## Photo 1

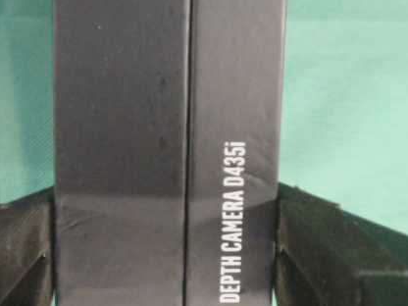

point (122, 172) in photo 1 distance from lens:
13 cm.
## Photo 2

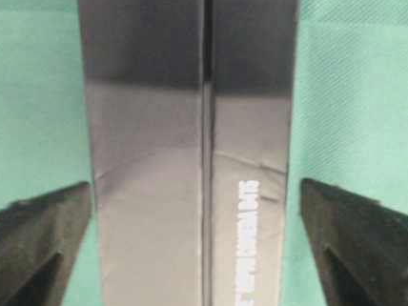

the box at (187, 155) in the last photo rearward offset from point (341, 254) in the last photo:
3 cm.
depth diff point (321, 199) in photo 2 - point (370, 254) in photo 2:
3 cm.
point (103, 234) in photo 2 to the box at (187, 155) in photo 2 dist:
3 cm.
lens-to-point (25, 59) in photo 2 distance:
25 cm.
